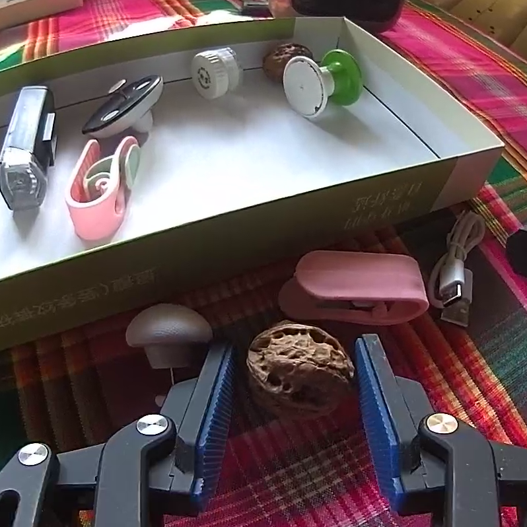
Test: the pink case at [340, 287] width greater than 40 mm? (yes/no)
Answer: No
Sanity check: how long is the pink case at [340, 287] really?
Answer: Around 47 mm
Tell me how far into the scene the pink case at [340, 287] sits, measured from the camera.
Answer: Around 124 mm
